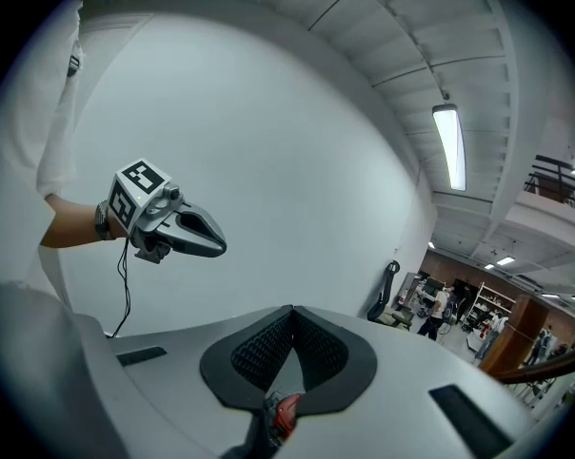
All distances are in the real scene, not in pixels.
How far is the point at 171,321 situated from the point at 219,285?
0.422 m

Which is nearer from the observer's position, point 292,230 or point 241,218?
point 241,218

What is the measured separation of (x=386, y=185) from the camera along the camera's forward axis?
1.163 m

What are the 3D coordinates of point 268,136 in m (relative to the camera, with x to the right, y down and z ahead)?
(-0.098, -0.482, 0.671)

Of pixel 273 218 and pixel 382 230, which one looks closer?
pixel 273 218

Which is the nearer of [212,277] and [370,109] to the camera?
[212,277]

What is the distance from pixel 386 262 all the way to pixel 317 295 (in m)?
1.035

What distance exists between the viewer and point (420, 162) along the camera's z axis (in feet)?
4.626

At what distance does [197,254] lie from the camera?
0.632 feet

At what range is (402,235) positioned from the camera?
5.038 ft

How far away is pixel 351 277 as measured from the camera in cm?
125.4

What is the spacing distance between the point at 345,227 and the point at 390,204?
27.10 inches

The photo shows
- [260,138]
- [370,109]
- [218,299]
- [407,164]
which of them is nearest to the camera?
[260,138]

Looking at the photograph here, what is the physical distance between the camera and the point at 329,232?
3.251 feet

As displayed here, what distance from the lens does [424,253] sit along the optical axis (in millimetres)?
2305

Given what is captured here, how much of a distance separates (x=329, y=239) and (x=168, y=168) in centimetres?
103.5

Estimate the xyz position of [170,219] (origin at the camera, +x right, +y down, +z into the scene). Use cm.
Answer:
(-17.2, -1.5, 18.0)

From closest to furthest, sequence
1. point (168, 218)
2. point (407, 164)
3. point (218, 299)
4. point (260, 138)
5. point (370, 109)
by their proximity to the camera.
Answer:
1. point (168, 218)
2. point (260, 138)
3. point (218, 299)
4. point (370, 109)
5. point (407, 164)

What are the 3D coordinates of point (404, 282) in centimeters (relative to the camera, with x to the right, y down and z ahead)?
(211.4, 95.9, 206.4)

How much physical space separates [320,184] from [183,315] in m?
1.171

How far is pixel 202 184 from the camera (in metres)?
0.608

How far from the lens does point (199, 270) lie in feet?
2.249

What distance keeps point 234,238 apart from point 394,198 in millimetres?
1530
